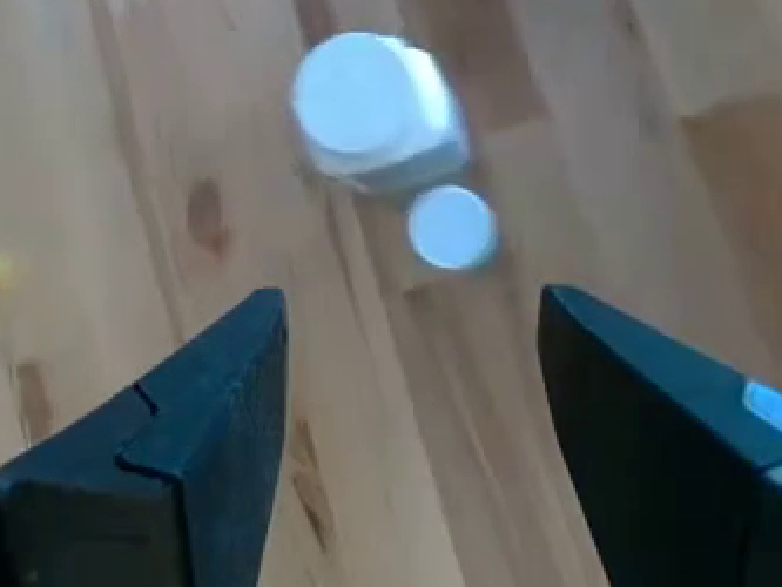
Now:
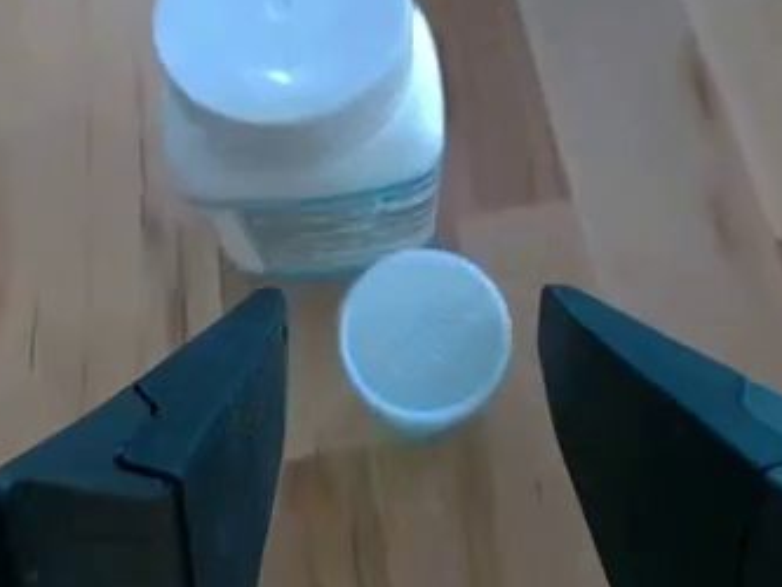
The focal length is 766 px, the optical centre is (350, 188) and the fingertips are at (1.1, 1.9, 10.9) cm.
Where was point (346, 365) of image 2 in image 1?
[417, 249]
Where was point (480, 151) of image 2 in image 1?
[491, 90]
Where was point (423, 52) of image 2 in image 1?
[429, 85]
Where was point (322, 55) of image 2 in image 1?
[373, 118]
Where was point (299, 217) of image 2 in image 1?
[383, 172]
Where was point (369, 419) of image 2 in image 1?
[438, 271]
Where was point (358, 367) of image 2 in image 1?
[423, 250]
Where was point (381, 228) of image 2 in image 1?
[431, 165]
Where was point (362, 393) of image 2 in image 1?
[429, 261]
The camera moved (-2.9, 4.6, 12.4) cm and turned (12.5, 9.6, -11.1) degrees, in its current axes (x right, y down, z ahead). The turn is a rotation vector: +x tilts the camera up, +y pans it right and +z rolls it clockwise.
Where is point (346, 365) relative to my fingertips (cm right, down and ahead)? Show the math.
Same point in image 1: (417, 249)
Lens distortion: small
Corrected for the turn = (417, 249) rotated by (-12.5, -9.6, 11.1) degrees = (258, 422)
Parallax in x = 258 - 346 = -88 px
Pixels from centre = 258 - 350 = -92 px
Depth = (focal length * move right - pixels from centre * move ahead) / parallax = (766 * (-2.9) - (-92) * 12.4) / (-88) = (-2221.4 - (-1140.8)) / (-88) = -1080.6 / (-88) = 12.3 cm
Right of the camera = (x - centre x) * depth / focal length = (346 - 350) * 12.3 / 766 = -0.1 cm
Down from the camera = (y - centre y) * depth / focal length = (365 - 188) * 12.3 / 766 = 2.8 cm
From the fingertips = (right, down, depth) - fingertips = (-0.1, 2.8, 12.3) - (1.1, 1.9, 10.9) = (-1.2, 0.9, 1.4) cm
Between the fingers? maybe
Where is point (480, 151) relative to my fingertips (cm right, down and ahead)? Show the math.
Same point in image 1: (491, 90)
Lens distortion: small
Corrected for the turn = (491, 90) rotated by (-12.5, -9.6, 11.1) degrees = (361, 274)
Parallax in y = 274 - 151 = 123 px
Pixels from centre = 274 - 188 = 86 px
Depth = (focal length * move down - pixels from centre * move ahead) / parallax = (766 * 4.6 - 86 * 12.4) / 123 = (3523.6 - 1066.4) / 123 = 2457.2 / 123 = 20.0 cm
Right of the camera = (x - centre x) * depth / focal length = (480 - 350) * 20.0 / 766 = 3.4 cm
Down from the camera = (y - centre y) * depth / focal length = (151 - 188) * 20.0 / 766 = -1.0 cm
From the fingertips = (right, down, depth) - fingertips = (3.4, -1.0, 20.0) - (1.1, 1.9, 10.9) = (2.3, -2.9, 9.1) cm
Between the fingers? no
